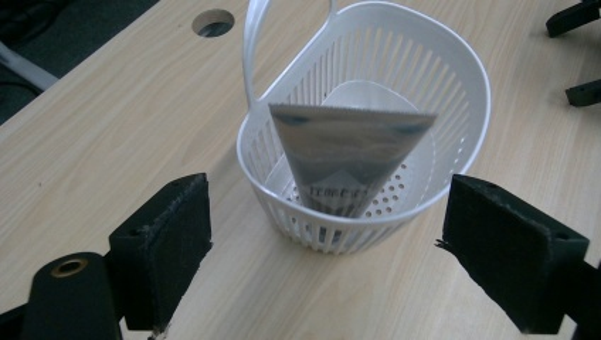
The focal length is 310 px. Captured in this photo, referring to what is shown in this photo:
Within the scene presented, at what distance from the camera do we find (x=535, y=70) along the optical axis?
314mm

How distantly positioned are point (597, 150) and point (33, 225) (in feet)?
1.581

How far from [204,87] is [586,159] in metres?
0.355

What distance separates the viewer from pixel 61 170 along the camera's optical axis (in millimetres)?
270

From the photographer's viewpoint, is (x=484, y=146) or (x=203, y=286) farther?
(x=484, y=146)

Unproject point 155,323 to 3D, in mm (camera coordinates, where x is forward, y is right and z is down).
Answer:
(67, -32, 34)

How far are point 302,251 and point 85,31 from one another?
155.7 centimetres

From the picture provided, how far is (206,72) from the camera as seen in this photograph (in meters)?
0.318

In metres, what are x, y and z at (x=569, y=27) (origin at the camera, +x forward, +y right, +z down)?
(0.317, 0.278, -0.148)

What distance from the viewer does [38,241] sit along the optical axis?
242 millimetres

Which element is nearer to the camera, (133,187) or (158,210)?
(158,210)

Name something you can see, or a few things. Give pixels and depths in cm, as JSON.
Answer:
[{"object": "tube", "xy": [350, 153], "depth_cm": 13.6}, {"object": "basket", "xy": [468, 71], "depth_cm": 18.9}]

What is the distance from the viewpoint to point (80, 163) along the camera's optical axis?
10.75 inches

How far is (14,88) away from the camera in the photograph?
1.177 metres

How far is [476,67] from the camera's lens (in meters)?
0.181

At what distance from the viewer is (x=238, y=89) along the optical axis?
307 millimetres

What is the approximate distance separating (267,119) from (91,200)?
18.0 centimetres

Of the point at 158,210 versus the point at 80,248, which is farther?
the point at 80,248
